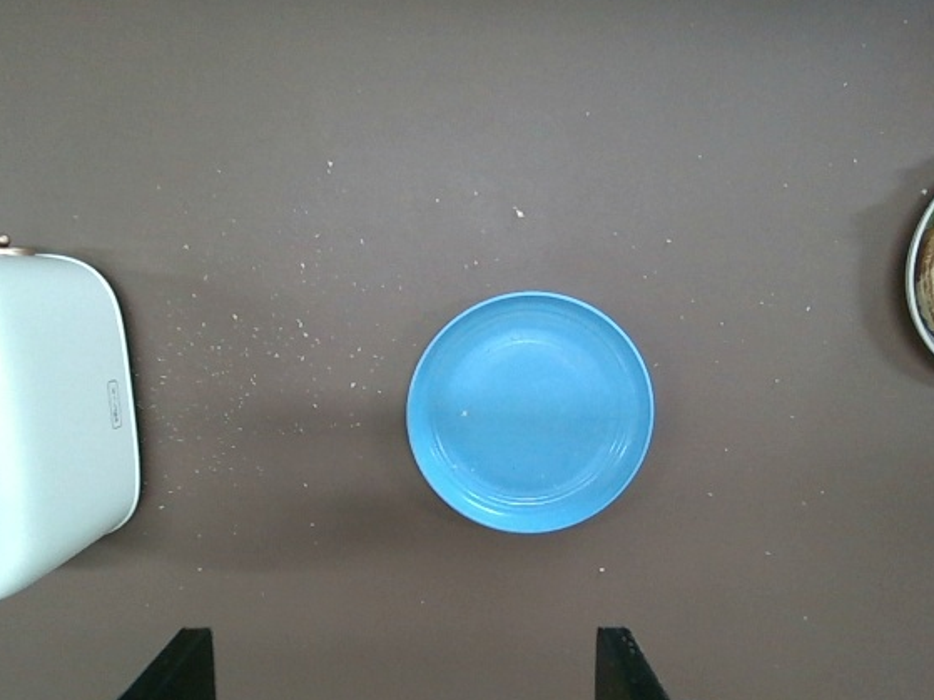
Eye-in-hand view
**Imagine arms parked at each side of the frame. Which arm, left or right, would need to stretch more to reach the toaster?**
Right.

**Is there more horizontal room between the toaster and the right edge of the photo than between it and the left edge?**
Yes.

